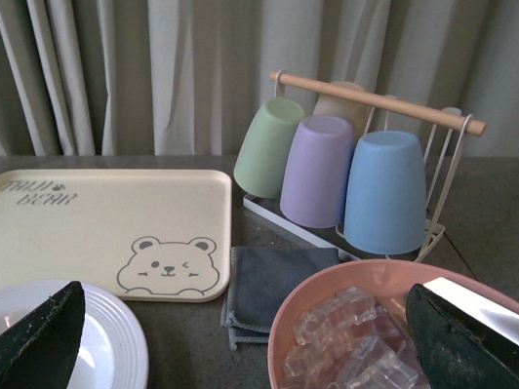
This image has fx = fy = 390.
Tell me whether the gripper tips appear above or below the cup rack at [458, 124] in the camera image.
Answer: In the camera image, the gripper tips are below the cup rack at [458, 124].
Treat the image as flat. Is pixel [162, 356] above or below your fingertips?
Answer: Pixel [162, 356] appears below the fingertips in the image.
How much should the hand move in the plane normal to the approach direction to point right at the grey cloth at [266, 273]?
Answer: It's 4.9 cm to the right and 20.4 cm down.
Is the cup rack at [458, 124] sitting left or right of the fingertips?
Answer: Right.
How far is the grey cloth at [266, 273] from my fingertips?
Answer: The gap is 33.0 cm.
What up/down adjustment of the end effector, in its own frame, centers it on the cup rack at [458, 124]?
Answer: The gripper's vertical error to the cup rack at [458, 124], expressed in its own frame, is 4.3 cm down.
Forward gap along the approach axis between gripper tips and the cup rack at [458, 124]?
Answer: Looks like 27.5 cm.
